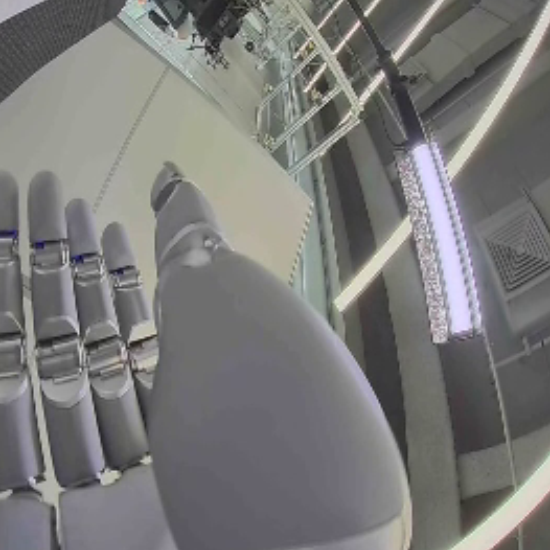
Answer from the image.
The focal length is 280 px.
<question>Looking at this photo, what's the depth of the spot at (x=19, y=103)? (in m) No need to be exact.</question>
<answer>The depth is 0.72 m.</answer>
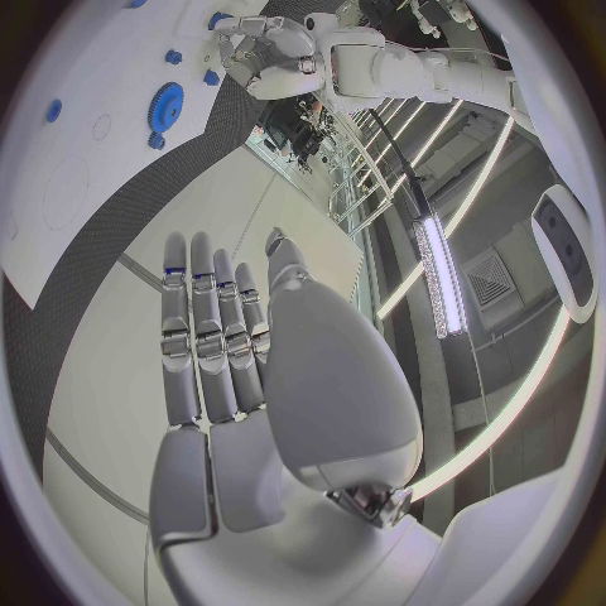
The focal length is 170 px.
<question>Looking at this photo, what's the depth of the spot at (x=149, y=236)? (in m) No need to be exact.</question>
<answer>The depth is 0.83 m.</answer>
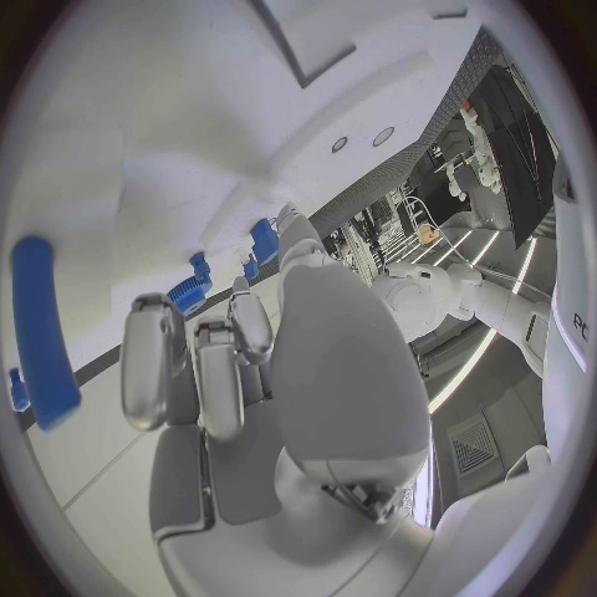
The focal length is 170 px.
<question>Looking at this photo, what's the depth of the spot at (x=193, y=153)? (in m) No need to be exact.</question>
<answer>The depth is 0.05 m.</answer>
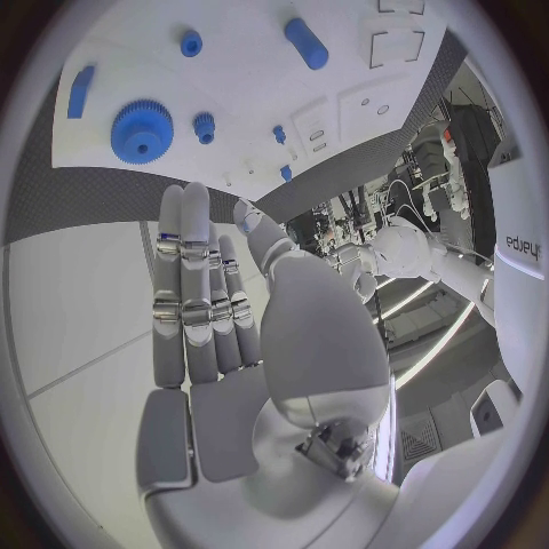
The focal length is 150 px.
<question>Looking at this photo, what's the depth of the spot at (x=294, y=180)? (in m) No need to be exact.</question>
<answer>The depth is 0.36 m.</answer>
